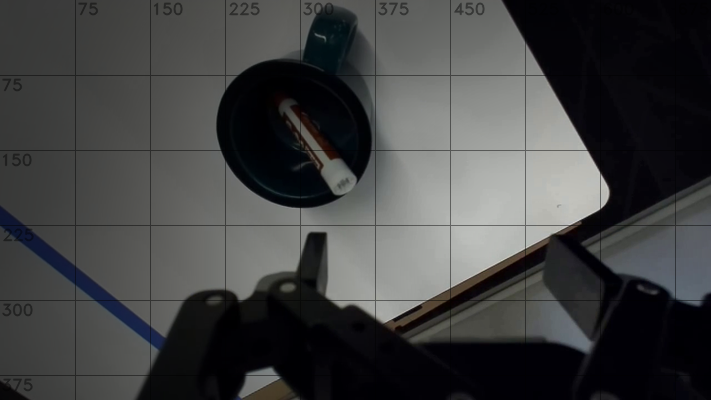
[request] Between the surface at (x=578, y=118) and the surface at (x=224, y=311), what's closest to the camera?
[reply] The surface at (x=224, y=311).
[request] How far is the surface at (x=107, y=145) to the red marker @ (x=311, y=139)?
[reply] Around 228 millimetres.
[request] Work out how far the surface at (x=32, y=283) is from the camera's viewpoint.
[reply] Around 471 millimetres.
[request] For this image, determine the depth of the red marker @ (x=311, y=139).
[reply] Around 282 millimetres.
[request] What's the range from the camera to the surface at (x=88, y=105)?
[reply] Around 366 millimetres.
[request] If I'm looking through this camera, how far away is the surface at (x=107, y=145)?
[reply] Around 384 millimetres.
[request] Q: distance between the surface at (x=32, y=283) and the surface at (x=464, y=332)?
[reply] Around 1101 millimetres.
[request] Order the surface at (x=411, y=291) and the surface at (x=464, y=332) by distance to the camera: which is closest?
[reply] The surface at (x=411, y=291).
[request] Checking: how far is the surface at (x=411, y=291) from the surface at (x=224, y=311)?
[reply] Around 352 millimetres.
